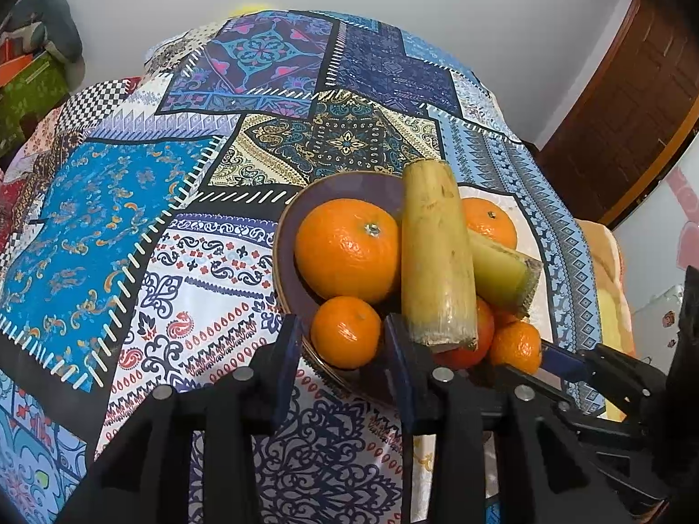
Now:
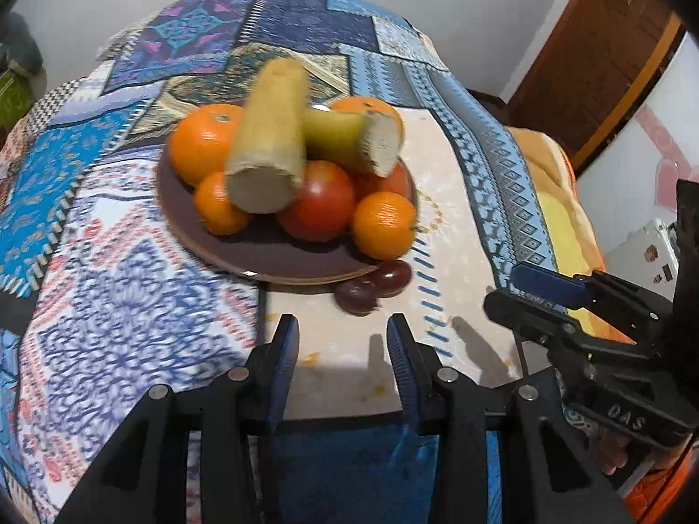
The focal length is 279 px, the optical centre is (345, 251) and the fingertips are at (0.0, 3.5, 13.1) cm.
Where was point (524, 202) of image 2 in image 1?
[588, 303]
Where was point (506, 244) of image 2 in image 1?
[571, 345]
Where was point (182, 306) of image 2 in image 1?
[324, 437]
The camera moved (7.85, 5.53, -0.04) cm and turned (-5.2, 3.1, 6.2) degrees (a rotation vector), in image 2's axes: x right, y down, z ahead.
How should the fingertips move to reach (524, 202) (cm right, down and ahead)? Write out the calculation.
Same point in image 1: (588, 303)
Lens distortion: too large to triangulate
Depth: about 22.6 cm
Right of the camera: about 17.4 cm
Down from the camera: about -4.8 cm
From the fingertips = (right, down, depth) - fingertips = (17.4, -4.8, 22.6) - (0.0, 3.5, 13.1) = (17.4, -8.3, 9.5) cm
Is that point where the fingertips would close? no
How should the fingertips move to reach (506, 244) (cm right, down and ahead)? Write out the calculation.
Same point in image 1: (571, 345)
Lens distortion: too large to triangulate
Depth: about 20.9 cm
Right of the camera: about 13.8 cm
Down from the camera: about -0.6 cm
From the fingertips = (right, down, depth) - fingertips = (13.8, -0.6, 20.9) - (0.0, 3.5, 13.1) = (13.8, -4.1, 7.8) cm
Is that point where the fingertips would close? no
